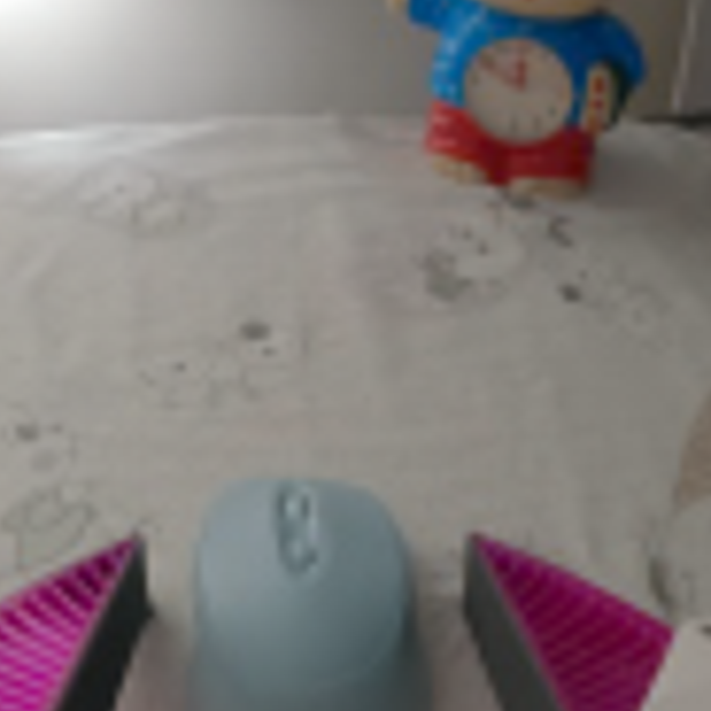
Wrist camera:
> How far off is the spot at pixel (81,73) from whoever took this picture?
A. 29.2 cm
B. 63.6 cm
B.
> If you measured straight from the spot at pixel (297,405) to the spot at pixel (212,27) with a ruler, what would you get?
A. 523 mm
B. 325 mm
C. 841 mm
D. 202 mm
A.
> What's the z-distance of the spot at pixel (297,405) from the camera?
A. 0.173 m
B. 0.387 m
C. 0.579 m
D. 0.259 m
D.
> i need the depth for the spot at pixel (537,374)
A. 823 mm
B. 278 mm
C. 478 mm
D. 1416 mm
B.
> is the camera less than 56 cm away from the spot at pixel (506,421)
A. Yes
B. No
A.
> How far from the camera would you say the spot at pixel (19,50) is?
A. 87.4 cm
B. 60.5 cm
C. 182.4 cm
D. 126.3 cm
B.
